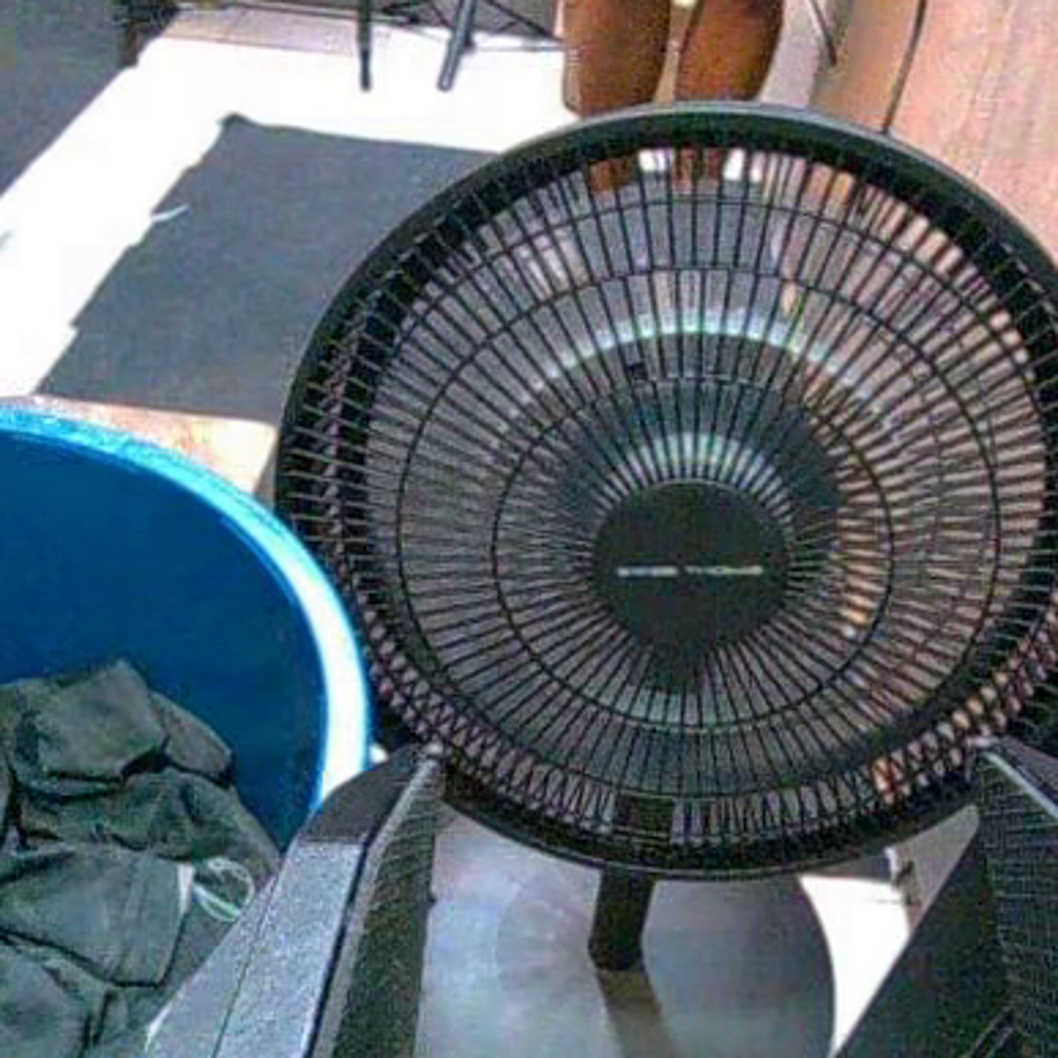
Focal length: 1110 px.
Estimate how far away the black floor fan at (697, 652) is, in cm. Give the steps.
Actual size ≈ 32.8 cm
Opposite edges: (295, 388), (942, 813)
Size in pixels = sqrt((942 - 295)^2 + (813 - 388)^2) = 774 px
Distance = focal length * actual size / size in pixels = 1110 * 32.8 / 774 = 47.0 cm
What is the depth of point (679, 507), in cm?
43.9
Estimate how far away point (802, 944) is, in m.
0.844
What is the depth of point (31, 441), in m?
0.395
